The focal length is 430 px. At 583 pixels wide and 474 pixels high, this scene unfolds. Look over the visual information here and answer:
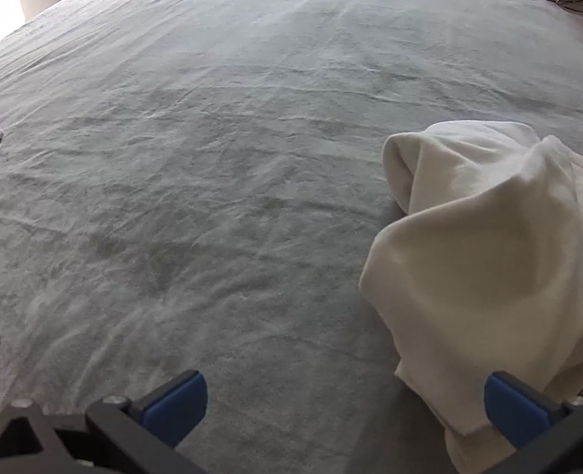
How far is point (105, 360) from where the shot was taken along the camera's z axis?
25.0cm

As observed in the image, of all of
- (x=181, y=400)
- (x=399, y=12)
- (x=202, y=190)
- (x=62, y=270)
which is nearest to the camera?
(x=181, y=400)

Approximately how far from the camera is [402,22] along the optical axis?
0.61m

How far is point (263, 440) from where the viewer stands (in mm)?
209

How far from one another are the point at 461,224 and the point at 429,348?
0.06 meters

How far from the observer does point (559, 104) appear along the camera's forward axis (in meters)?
0.42

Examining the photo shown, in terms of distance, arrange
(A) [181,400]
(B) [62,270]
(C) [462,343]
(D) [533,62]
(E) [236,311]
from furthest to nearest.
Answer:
1. (D) [533,62]
2. (B) [62,270]
3. (E) [236,311]
4. (C) [462,343]
5. (A) [181,400]

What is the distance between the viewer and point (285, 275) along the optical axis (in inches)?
11.21

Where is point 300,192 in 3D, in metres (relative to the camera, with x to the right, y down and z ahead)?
(0.007, -0.035, 0.341)

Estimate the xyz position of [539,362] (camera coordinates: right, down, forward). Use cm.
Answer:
(10.7, 5.4, 15.9)

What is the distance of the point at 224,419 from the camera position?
0.719 feet

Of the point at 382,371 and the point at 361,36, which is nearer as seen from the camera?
the point at 382,371

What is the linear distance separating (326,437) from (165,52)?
0.59 metres

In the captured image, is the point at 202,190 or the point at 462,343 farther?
the point at 202,190

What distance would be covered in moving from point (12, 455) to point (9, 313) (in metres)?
0.27

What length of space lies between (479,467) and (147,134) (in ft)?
1.38

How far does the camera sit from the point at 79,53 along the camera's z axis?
26.98 inches

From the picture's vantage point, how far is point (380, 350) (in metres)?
0.24

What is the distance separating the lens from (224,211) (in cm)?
33.5

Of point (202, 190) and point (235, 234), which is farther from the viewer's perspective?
point (202, 190)

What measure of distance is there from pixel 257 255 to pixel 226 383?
0.10 m

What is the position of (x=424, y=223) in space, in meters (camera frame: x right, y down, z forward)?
(0.062, -0.007, 0.196)

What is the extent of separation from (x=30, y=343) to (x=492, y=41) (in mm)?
679
